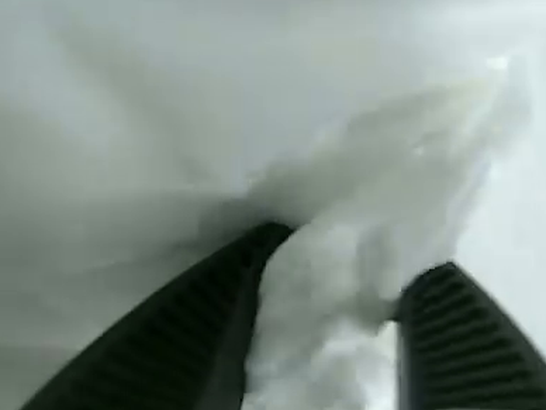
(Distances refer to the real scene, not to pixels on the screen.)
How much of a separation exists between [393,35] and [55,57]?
5.8 cm

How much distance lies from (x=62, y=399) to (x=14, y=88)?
5.5cm

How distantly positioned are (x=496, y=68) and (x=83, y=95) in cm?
7.2

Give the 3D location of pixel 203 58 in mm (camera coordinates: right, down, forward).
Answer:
(-12, -25, 109)

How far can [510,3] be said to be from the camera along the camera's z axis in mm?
98

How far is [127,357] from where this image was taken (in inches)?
3.85

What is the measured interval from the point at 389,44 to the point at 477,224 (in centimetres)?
3.7

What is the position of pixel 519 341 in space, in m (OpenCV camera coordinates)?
(0.037, 0.020, 0.096)

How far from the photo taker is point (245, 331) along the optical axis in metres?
0.118

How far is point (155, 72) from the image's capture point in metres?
0.111

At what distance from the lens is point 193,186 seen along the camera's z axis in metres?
0.126

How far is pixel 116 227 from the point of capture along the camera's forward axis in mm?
133

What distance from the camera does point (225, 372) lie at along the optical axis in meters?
0.106

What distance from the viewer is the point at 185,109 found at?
11.6 cm

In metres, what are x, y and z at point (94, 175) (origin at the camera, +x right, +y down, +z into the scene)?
(-0.034, -0.006, 0.124)

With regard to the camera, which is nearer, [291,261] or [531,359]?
[531,359]

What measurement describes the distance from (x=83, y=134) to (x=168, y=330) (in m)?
0.041

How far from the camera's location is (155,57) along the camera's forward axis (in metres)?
0.109
